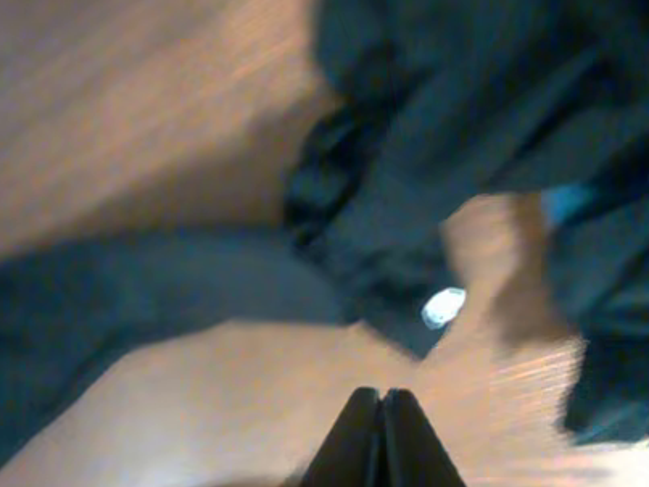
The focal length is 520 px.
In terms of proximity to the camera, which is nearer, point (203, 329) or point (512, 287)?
point (512, 287)

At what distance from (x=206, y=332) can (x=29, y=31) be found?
0.211 metres

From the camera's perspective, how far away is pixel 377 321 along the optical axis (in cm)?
27.9

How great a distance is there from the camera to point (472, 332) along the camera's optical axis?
27.4cm

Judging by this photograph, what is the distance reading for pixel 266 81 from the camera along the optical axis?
11.28 inches

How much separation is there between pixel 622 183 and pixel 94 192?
11.53 inches

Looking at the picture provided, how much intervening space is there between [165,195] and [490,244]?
0.189 m

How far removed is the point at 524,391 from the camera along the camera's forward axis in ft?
0.885

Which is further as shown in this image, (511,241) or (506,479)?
(506,479)

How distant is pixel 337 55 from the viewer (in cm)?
26.1

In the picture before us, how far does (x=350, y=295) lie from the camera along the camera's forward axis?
264mm

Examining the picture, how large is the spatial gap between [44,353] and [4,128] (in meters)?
0.148

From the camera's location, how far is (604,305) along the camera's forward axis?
0.678 feet

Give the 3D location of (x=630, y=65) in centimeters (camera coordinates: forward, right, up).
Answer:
(16.0, 10.1, 5.9)

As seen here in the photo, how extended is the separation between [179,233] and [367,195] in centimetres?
10.9

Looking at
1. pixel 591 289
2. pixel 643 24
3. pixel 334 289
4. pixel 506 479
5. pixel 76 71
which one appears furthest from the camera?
pixel 76 71

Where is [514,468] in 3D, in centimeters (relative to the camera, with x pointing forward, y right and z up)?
(27.9, 10.4, -12.3)

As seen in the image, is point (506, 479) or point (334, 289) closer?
point (334, 289)

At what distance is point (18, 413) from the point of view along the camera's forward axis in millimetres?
383

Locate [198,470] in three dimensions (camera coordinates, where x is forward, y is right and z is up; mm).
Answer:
(345, -78, -143)

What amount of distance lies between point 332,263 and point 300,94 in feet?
0.315

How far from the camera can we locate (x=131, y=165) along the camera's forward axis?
32.3 centimetres

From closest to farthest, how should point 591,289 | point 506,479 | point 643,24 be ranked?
point 643,24 → point 591,289 → point 506,479
